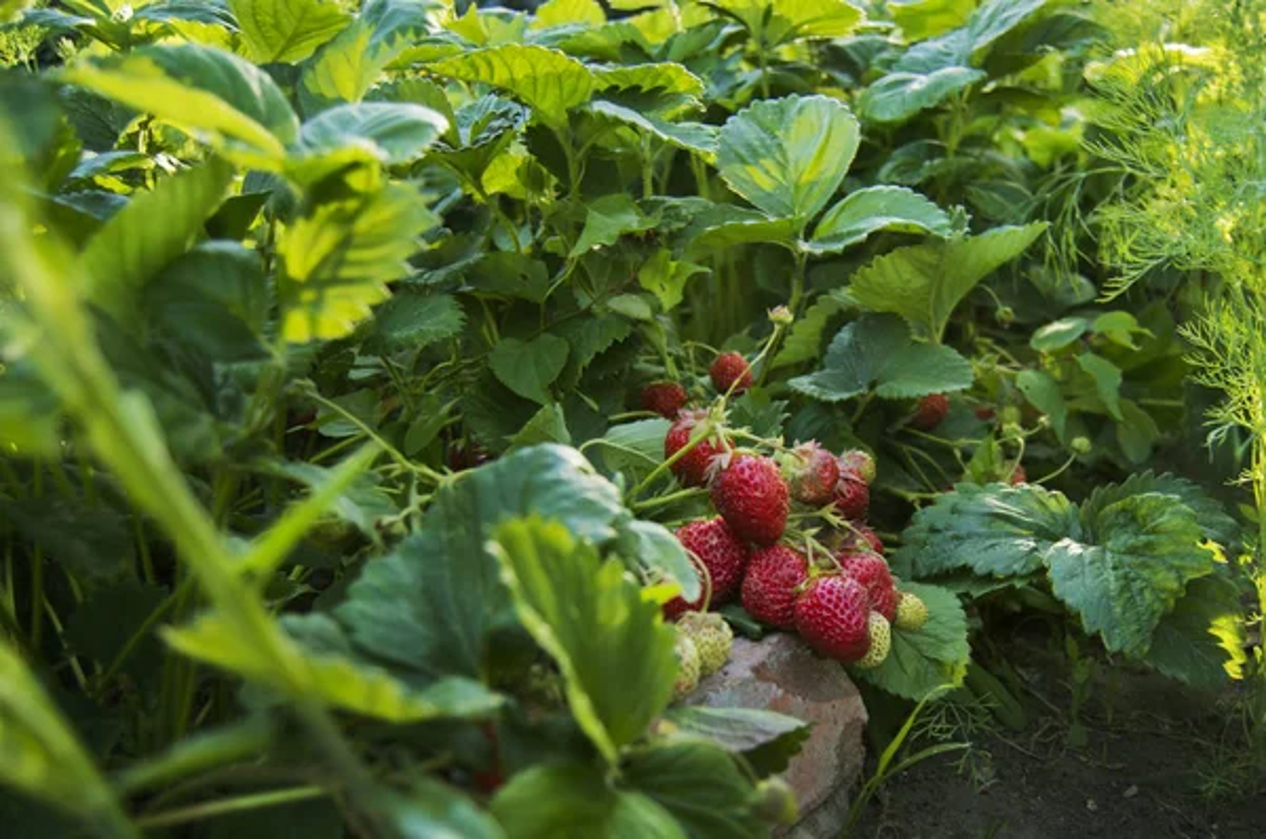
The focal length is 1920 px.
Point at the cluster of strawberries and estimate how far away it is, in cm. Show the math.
Location: (764, 542)
Endpoints: (657, 384), (887, 654)
Span in pixels = sqrt((887 - 657)^2 + (654 - 384)^2) = 355 px
Real span: about 12.8 cm
Distance = focal length * real span / span in pixels = 1920 * 12.8 / 355 = 69.2 cm
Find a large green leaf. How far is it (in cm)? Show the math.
Location: (332, 673)
Endpoints: (167, 631), (492, 711)
Span in pixels = sqrt((492 - 167)^2 + (711 - 631)^2) = 335 px
Real span: about 7.9 cm
Distance = focal length * real span / span in pixels = 1920 * 7.9 / 335 = 45.3 cm
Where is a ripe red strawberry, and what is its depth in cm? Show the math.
Location: (714, 561)
Endpoints: (697, 610), (722, 519)
Span in pixels = sqrt((722 - 697)^2 + (610 - 519)^2) = 94 px
Real span: about 3.4 cm
Distance = focal length * real span / span in pixels = 1920 * 3.4 / 94 = 69.4 cm
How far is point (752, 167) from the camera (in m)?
0.789
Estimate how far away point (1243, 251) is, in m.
0.752
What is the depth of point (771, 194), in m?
0.786
